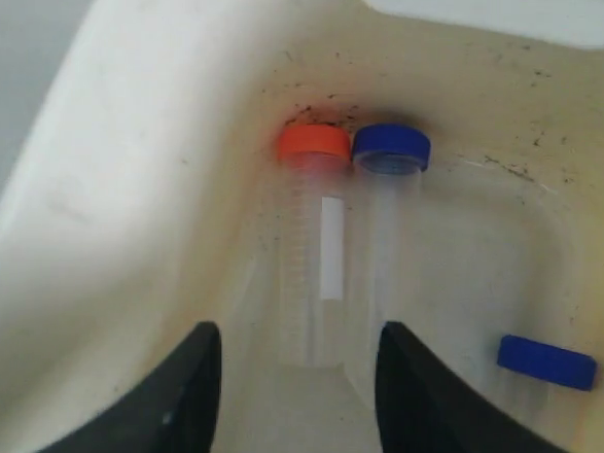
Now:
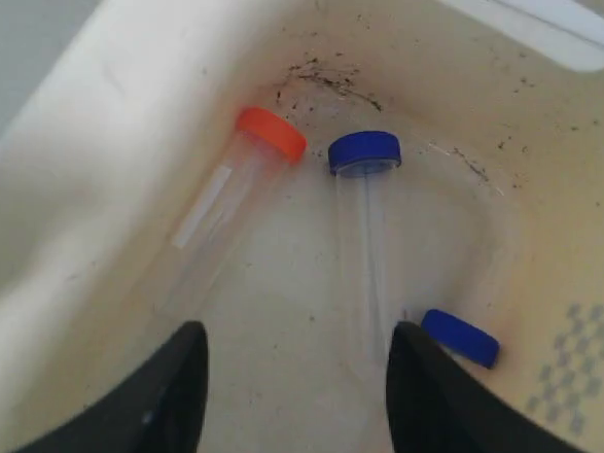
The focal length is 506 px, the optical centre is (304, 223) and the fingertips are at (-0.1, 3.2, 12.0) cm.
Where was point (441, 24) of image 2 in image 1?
[425, 38]
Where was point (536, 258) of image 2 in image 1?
out of view
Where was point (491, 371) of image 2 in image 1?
[591, 393]
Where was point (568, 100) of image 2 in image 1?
[595, 81]
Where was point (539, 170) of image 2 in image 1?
[589, 159]
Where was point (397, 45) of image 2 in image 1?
[388, 72]
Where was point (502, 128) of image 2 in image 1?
[532, 125]
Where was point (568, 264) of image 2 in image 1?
out of view
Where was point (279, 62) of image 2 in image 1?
[271, 122]
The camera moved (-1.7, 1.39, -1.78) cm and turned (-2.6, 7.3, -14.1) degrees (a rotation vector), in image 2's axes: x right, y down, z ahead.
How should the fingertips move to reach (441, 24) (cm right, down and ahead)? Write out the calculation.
Match in image 1: (425, 38)
Lens distortion: small
With the camera's turn undone = (425, 38) rotated by (2.6, -7.3, 14.1) degrees = (404, 44)
Disparity in x = 404 - 441 = -37 px
Pixels from centre = 404 - 304 = 100 px
Depth = (focal length × move right - pixels from centre × move ahead) / disparity = (506 × (-1.7) - 100 × (-1.78)) / (-37) = (-860.2 - (-178)) / (-37) = -682.2 / (-37) = 18.4 cm
Right of the camera = (x - centre x) × depth / focal length = (441 - 304) × 18.4 / 506 = 5.0 cm
Down from the camera = (y - centre y) × depth / focal length = (24 - 223) × 18.4 / 506 = -7.2 cm
Offset = (right, down, depth) - fingertips = (5.0, -7.2, 18.4) - (-0.1, 3.2, 12.0) = (5.1, -10.4, 6.4) cm
Would the fingertips close on that exact spot? no
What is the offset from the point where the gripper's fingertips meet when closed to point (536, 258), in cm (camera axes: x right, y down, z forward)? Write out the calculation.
Match in image 1: out of view, so can't triangulate
Estimated depth ≈ 23.8 cm
Right of the camera = (x - centre x) × depth / focal length = (536 - 304) × 23.8 / 506 = 10.9 cm
Down from the camera = (y - centre y) × depth / focal length = (258 - 223) × 23.8 / 506 = 1.6 cm
Offset = (right, down, depth) - fingertips = (10.9, 1.6, 23.8) - (-0.1, 3.2, 12.0) = (11.0, -1.6, 11.8) cm
Would the fingertips close on that exact spot? no
